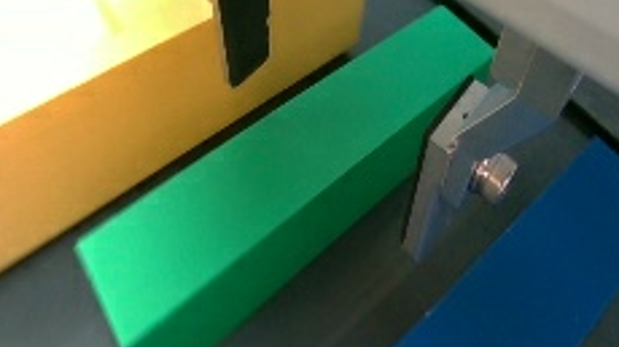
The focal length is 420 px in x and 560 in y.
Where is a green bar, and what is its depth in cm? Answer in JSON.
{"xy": [170, 275], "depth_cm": 13.9}
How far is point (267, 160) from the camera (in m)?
0.165
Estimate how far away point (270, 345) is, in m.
0.169
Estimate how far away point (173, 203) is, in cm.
15.2
